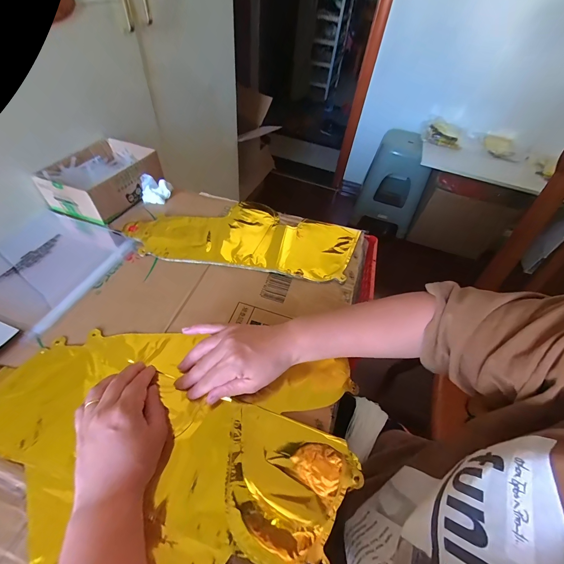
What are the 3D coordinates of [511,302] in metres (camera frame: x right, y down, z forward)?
(0.228, 0.020, 0.272)

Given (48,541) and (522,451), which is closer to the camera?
(522,451)

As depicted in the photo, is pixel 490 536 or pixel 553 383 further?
pixel 553 383

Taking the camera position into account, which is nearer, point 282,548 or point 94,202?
point 282,548

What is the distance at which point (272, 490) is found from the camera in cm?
27.0

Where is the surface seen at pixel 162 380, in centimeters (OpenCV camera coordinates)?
(-14.9, 12.3, 34.2)

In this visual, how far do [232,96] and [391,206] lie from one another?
1.325m

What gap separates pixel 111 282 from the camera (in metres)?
0.432

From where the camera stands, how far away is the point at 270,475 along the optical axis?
279 mm

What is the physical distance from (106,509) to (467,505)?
0.900ft

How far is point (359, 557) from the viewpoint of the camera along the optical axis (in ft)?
0.902

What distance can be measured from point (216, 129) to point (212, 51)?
0.972 ft

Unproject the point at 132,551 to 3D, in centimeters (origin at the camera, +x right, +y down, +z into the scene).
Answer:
(-11.2, 20.1, 20.5)

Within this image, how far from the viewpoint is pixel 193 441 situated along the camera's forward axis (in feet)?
0.996

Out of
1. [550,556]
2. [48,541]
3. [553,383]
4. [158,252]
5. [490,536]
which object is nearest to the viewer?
[550,556]

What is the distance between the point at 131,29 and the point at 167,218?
40.3 centimetres

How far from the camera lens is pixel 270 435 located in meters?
0.306

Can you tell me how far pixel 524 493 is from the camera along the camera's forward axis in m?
0.177

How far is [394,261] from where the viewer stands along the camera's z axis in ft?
5.182

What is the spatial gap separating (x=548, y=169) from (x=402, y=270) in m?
1.285

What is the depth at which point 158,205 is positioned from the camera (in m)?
0.572

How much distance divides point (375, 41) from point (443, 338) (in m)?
1.431

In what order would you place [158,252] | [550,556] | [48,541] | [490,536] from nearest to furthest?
[550,556] → [490,536] → [48,541] → [158,252]
